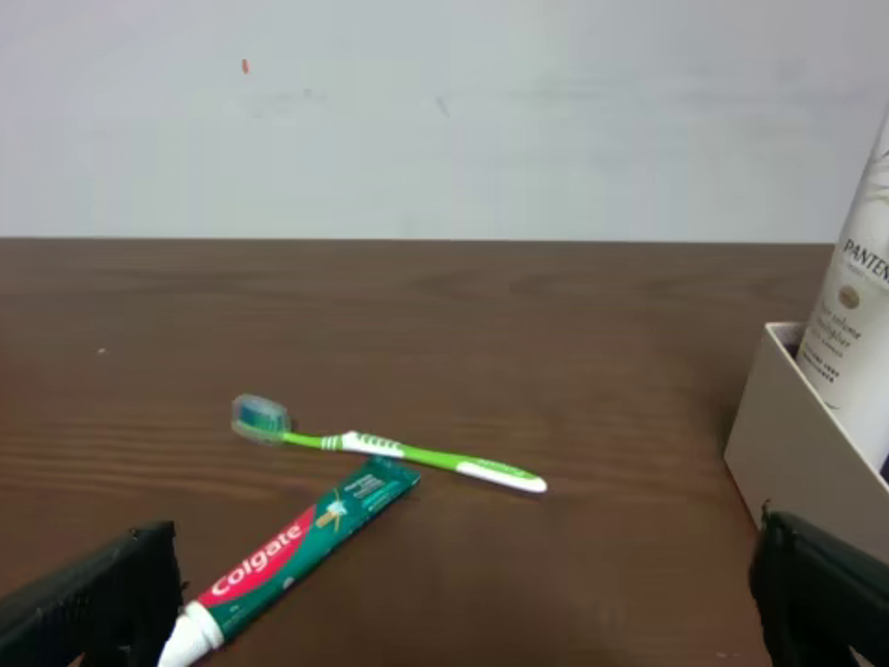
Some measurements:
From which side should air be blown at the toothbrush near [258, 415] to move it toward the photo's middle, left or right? Left.
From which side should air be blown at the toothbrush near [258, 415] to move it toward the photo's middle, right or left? Left.
